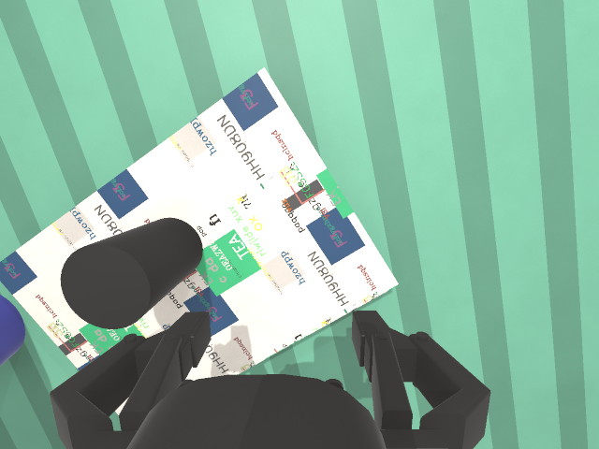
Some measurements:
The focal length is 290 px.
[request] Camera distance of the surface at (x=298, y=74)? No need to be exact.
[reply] about 18 centimeters
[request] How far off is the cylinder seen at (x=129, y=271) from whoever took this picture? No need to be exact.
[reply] about 12 centimeters
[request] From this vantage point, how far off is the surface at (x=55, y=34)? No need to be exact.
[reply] about 18 centimeters
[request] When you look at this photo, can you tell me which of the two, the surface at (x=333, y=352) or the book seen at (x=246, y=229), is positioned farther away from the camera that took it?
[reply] the surface at (x=333, y=352)
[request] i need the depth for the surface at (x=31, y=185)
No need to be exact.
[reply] about 20 centimeters
